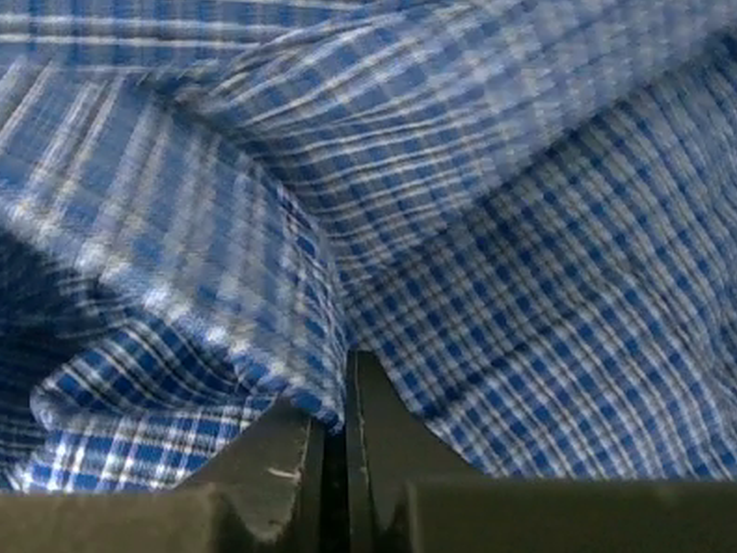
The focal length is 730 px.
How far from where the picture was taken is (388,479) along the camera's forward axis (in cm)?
8.2

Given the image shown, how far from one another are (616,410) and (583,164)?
0.064 metres

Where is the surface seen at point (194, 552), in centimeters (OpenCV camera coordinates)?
(-0.8, 1.3, 3.4)

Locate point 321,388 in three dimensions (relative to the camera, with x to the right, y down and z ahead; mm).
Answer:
(-8, 18, 115)

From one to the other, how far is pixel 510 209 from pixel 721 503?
16.1 cm

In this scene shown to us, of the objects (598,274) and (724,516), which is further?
(598,274)

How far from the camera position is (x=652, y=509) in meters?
0.035

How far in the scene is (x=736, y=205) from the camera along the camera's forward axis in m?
0.204

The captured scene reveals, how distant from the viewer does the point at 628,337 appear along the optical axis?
0.194 m

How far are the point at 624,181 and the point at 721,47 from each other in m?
0.051

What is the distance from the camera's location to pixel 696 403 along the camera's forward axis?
7.71 inches

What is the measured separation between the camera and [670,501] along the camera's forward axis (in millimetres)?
35

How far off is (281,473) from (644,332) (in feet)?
0.452

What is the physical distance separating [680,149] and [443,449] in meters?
0.137

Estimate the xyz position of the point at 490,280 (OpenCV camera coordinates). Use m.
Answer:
(0.031, 0.001, 0.192)

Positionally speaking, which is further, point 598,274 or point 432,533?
point 598,274

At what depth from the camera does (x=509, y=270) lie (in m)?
0.193

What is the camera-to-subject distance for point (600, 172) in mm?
192

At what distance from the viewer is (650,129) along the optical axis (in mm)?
193
